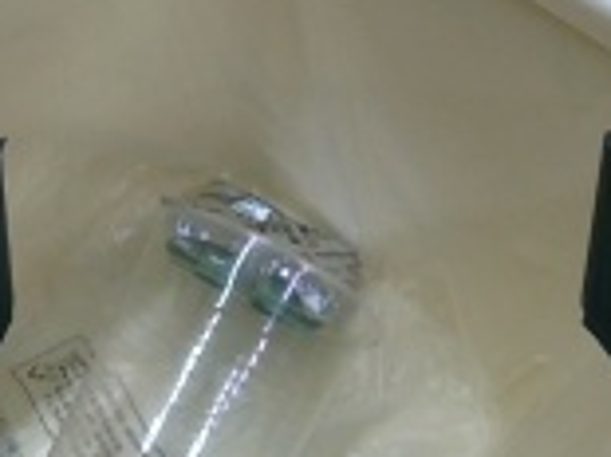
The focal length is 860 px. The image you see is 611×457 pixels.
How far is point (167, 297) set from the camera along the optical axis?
270 mm

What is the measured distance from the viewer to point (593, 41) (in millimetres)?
177

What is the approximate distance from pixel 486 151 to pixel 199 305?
105 millimetres

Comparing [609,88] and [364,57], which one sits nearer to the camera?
[609,88]

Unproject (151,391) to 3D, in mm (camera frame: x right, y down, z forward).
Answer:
(-46, 48, 258)

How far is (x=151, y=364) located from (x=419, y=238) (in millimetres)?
89

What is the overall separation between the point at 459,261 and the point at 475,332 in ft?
0.093

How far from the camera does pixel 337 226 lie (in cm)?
27.8

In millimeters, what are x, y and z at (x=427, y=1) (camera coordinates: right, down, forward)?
(28, -53, 196)

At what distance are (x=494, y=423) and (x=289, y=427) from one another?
0.061 m

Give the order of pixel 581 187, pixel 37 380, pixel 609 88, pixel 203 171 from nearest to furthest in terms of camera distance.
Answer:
pixel 609 88 < pixel 581 187 < pixel 37 380 < pixel 203 171

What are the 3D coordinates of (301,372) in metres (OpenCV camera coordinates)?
(-0.002, 0.043, 0.269)

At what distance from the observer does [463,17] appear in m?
0.194

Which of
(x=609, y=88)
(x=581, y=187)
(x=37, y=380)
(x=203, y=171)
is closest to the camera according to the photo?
(x=609, y=88)

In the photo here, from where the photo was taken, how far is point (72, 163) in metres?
0.223

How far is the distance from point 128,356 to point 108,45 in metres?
0.102

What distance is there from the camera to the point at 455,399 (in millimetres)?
274

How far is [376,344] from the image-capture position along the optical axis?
0.914ft

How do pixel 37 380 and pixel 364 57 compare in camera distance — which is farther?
pixel 37 380

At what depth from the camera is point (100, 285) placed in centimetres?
26.3

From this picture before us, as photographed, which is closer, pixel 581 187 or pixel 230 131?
pixel 581 187

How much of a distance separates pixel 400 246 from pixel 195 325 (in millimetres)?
68

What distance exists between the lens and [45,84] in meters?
0.191
